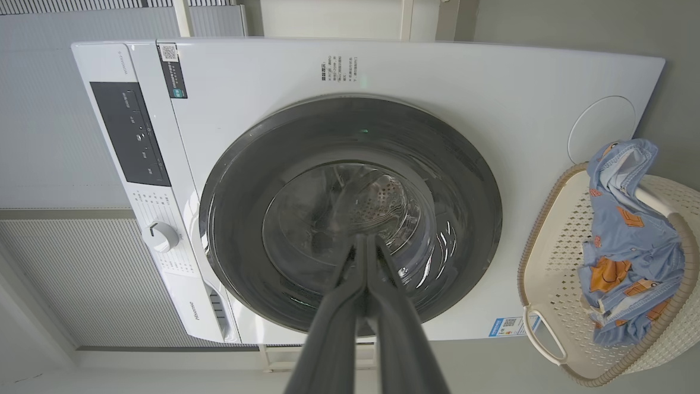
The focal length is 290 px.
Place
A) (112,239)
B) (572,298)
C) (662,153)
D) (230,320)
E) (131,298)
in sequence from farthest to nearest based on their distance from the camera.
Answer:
(131,298), (112,239), (230,320), (572,298), (662,153)

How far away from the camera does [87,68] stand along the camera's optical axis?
1.171 feet

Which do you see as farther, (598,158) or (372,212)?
(372,212)

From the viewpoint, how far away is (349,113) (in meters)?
0.34

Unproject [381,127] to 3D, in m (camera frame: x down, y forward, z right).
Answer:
(-0.085, 0.355, 0.039)

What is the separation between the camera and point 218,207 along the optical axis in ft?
1.34

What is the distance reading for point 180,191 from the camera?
1.446 feet

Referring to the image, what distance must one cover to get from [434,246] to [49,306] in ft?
6.43

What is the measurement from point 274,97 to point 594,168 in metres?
0.40

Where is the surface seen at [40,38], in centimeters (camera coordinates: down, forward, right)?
(-51.9, 89.8, -101.5)

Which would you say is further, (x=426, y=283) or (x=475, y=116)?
(x=426, y=283)

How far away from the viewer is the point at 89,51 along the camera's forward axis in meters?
0.35

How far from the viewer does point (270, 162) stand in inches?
14.96

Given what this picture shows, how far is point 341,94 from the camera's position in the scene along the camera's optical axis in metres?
0.37

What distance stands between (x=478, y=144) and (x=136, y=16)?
110.8cm

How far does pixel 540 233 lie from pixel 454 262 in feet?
0.50

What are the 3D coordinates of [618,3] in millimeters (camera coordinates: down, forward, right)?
(-322, 444, 447)

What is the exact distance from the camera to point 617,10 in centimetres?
44.6

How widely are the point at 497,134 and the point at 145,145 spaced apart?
49.2cm

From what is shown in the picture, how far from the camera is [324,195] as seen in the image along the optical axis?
19.09 inches

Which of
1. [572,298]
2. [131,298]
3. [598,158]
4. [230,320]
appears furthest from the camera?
[131,298]

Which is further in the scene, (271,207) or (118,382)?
(118,382)

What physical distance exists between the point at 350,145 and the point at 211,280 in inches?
14.62
